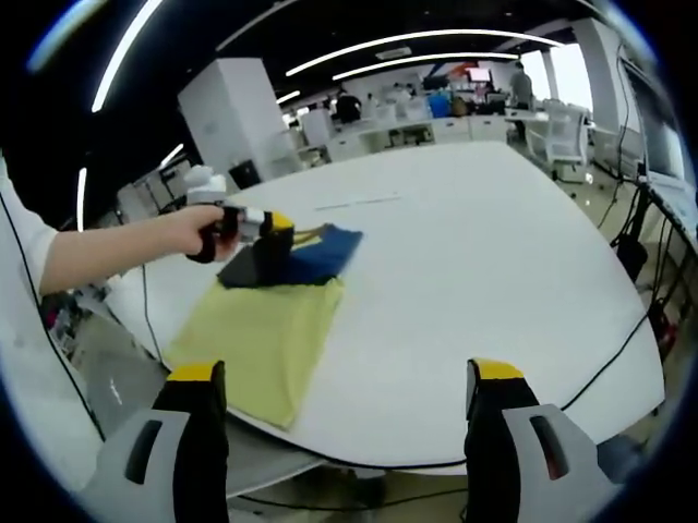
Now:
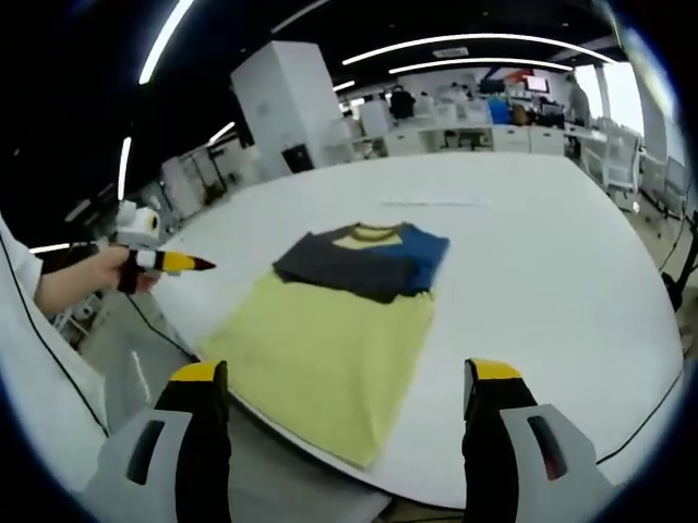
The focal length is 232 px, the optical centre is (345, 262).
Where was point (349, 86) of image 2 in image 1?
[294, 97]
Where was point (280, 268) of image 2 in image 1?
[223, 278]
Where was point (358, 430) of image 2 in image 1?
[280, 398]
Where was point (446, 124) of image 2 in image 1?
[386, 125]
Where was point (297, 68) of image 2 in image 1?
[241, 83]
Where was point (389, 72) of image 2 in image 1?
[333, 78]
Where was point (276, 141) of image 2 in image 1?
[223, 159]
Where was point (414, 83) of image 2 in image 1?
[359, 87]
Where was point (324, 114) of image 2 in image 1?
[268, 128]
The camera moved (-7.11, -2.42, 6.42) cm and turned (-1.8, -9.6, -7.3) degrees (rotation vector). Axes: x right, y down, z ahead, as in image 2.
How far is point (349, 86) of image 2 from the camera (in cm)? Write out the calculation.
In image 1: (294, 97)
Lens distortion: too large to triangulate
Depth ≈ 605.0 cm
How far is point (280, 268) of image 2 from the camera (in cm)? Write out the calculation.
In image 1: (223, 278)
Lens distortion: too large to triangulate
Depth ≈ 47.7 cm
